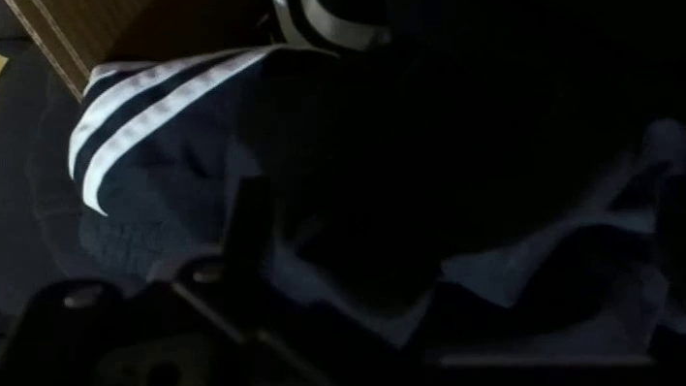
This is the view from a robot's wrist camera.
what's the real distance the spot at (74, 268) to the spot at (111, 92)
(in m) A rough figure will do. Roughly 0.16 meters.
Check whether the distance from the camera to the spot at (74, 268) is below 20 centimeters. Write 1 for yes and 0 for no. 0
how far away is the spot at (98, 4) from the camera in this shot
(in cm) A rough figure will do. Around 26 centimeters.
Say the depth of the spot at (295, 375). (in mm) 89 millimeters, roughly.
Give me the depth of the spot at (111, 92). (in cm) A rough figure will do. I'd say 23 centimeters.
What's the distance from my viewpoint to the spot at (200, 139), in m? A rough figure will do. Its depth is about 0.21 meters.
